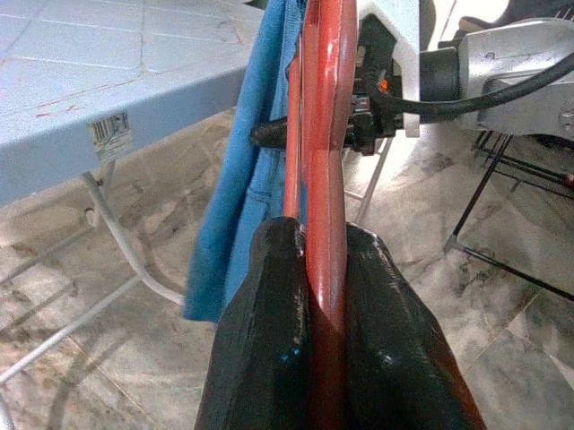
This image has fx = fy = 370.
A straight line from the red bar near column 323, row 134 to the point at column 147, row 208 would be 1.254 metres long.
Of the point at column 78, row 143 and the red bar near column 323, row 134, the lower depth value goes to the red bar near column 323, row 134.
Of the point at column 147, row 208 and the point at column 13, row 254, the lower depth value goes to the point at column 13, row 254.
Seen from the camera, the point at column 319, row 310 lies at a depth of 0.066 metres.
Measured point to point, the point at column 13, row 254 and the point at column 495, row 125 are 1.211 metres apart.
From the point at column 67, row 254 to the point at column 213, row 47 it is 0.896 metres.
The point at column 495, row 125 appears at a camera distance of 0.236 metres.
